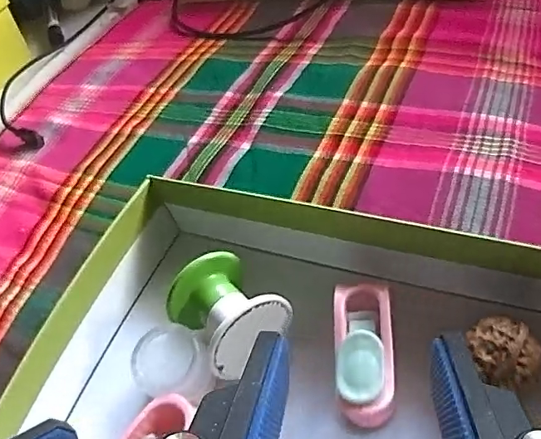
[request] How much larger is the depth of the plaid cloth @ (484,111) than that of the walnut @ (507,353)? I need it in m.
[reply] about 0.099 m
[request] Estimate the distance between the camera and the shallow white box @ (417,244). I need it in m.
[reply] about 0.161 m
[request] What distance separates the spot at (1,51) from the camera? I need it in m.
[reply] about 0.410 m
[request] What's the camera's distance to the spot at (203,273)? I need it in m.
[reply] about 0.174 m
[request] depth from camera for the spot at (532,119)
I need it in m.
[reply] about 0.219 m
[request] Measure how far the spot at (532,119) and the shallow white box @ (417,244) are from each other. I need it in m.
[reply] about 0.112 m
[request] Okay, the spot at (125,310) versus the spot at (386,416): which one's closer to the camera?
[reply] the spot at (386,416)
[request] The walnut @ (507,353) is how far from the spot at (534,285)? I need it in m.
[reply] about 0.030 m
